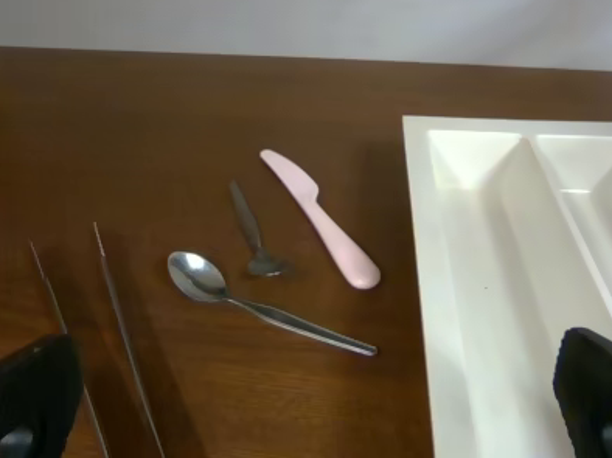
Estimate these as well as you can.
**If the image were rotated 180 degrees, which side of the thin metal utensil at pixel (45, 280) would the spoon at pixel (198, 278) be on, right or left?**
Left

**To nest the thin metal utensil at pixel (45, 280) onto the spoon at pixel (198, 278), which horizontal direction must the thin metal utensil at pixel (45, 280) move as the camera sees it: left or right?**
Right

